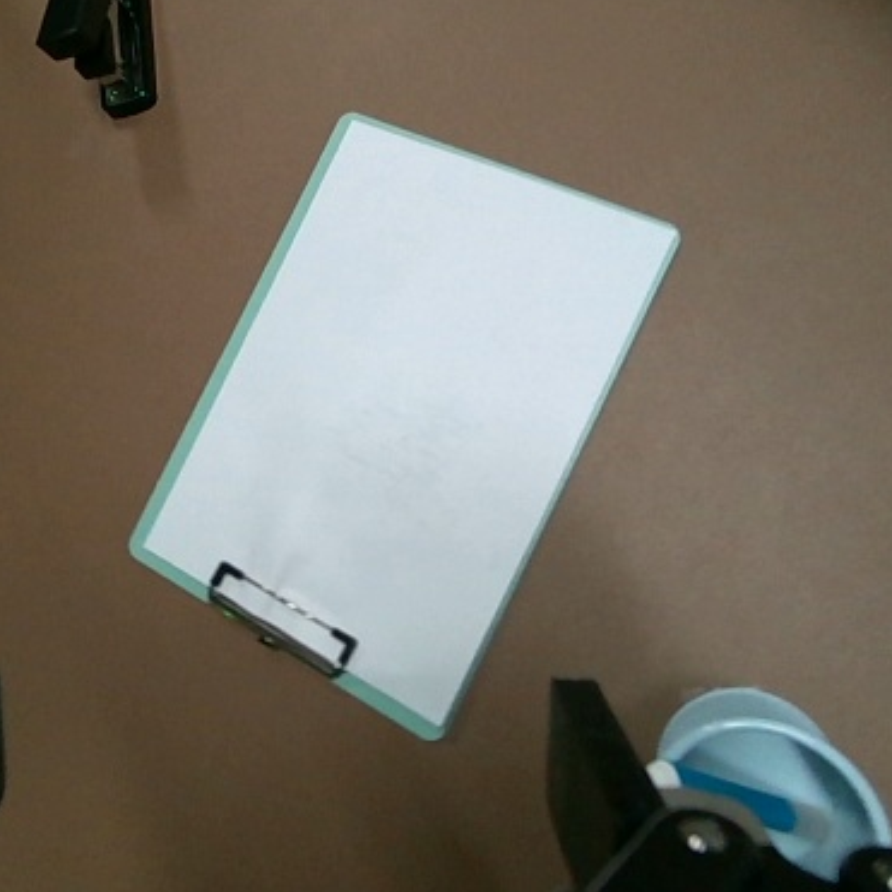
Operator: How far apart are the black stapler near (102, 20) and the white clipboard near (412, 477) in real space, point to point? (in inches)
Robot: approx. 13.8 inches
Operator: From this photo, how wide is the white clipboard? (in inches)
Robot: approx. 8.7 inches
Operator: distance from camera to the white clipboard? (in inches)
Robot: approx. 20.7 inches
